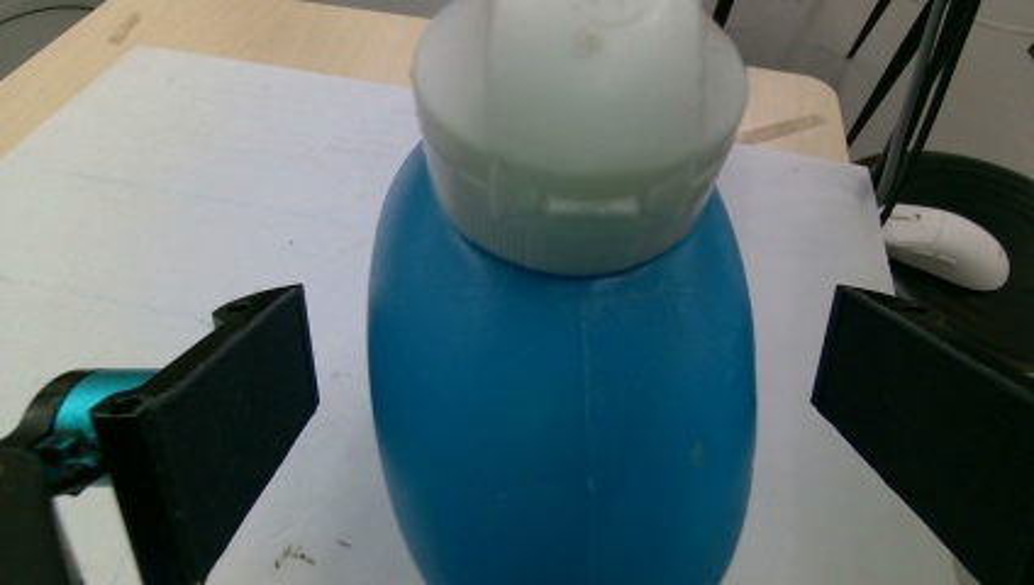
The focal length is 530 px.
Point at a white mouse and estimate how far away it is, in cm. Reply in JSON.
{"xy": [935, 240], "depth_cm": 44.7}
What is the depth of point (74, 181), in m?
0.30
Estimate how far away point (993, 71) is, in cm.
147.4
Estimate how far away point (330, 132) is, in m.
0.33
